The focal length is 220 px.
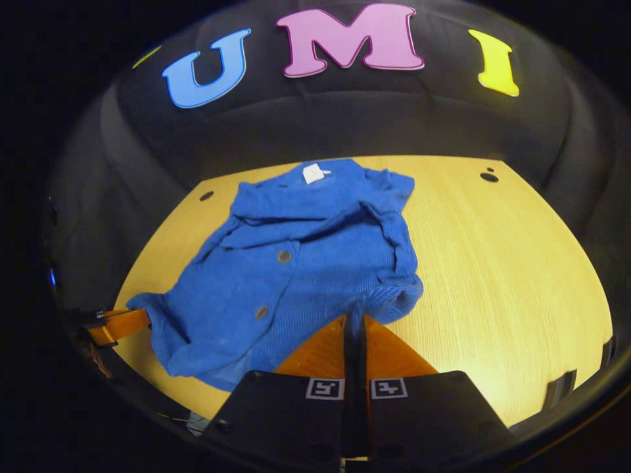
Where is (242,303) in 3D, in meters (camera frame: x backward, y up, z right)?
(-0.274, -0.105, -0.107)

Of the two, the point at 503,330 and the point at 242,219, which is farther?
the point at 242,219

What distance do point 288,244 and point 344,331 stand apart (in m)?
0.23

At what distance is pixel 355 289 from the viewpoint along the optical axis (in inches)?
10.12

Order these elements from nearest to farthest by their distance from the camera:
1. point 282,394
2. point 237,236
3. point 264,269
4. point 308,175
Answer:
point 282,394 → point 264,269 → point 237,236 → point 308,175

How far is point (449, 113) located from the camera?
390 mm

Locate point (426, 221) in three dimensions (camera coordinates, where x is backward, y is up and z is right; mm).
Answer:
(-334, 33, 195)

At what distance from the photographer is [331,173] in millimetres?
521

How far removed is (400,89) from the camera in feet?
1.22

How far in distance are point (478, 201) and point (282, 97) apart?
0.57 meters

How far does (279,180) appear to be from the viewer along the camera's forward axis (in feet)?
1.79

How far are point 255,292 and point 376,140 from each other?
537 millimetres

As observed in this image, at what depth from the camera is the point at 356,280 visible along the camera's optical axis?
0.27 meters

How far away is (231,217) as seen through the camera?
41.6 cm

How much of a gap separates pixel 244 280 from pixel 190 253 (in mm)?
203

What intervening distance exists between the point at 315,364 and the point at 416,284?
7.51 inches

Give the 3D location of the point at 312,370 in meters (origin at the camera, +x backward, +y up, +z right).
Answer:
(-0.084, -0.074, -0.005)

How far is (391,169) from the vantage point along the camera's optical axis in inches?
19.61

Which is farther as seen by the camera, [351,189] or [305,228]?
[351,189]

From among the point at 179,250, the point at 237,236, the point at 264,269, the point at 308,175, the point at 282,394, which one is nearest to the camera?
the point at 282,394

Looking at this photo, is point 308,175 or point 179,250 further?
point 308,175

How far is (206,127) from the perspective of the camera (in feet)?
1.74

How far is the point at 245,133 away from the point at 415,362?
2.300ft
